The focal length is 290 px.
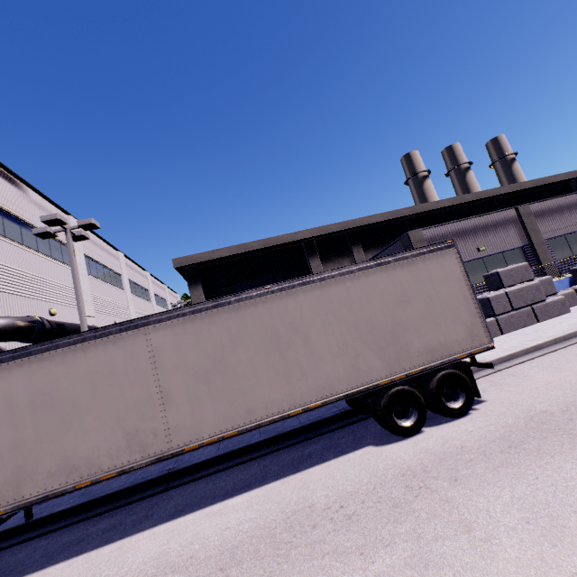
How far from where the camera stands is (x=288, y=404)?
6.09 meters

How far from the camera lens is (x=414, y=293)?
697 cm

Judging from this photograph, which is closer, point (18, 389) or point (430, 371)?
point (18, 389)

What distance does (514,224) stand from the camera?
18531mm

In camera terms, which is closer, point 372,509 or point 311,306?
point 372,509

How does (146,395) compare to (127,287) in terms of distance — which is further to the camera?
(127,287)

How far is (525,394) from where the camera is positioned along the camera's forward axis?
684 cm

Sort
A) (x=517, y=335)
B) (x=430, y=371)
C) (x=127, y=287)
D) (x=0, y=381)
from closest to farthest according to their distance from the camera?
(x=0, y=381) → (x=430, y=371) → (x=517, y=335) → (x=127, y=287)

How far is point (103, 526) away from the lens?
20.6 ft

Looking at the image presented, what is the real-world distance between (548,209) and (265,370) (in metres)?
23.1

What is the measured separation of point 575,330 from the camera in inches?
397

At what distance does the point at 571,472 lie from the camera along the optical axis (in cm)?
399

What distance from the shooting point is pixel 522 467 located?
437 centimetres

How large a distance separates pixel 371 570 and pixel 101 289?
25253 millimetres

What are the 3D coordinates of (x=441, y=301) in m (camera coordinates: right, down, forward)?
(3.72, 0.32, 7.02)

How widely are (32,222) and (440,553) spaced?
22.0 meters

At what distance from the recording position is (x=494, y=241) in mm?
18094

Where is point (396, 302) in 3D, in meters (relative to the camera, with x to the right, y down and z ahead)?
(2.56, 0.33, 6.86)

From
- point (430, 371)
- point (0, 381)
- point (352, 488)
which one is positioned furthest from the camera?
point (430, 371)

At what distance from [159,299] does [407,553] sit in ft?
134

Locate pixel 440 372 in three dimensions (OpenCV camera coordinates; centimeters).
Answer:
(352, 195, 668)

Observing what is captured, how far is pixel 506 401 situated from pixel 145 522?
8364 mm

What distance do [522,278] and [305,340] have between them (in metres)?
14.3
